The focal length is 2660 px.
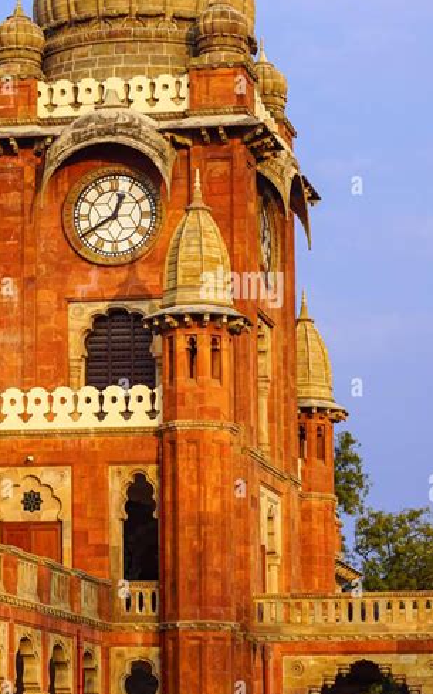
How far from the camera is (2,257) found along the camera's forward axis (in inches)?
2335

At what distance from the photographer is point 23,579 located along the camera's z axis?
162ft

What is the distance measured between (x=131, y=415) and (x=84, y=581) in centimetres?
409

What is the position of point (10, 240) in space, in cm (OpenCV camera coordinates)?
(-460, -238, 5934)

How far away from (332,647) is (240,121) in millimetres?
11498

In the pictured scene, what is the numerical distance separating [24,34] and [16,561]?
1520cm

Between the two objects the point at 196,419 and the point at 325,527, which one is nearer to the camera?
the point at 196,419

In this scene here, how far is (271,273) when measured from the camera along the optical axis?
6185 centimetres

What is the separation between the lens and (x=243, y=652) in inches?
2155

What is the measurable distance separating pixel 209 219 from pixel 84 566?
7.73m

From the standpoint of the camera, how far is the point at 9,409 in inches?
2219

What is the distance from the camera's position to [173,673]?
5357 centimetres

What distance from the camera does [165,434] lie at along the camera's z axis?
5472cm

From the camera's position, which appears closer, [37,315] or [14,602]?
[14,602]

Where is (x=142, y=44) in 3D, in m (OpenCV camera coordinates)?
(-1.67, -6.82, 59.90)

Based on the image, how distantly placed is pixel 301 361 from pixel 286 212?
18.6 feet

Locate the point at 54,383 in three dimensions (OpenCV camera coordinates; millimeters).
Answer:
(-3553, 810, 58358)

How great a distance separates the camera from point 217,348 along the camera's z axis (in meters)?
54.4

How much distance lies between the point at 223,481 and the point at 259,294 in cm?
672

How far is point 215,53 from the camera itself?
58229 millimetres
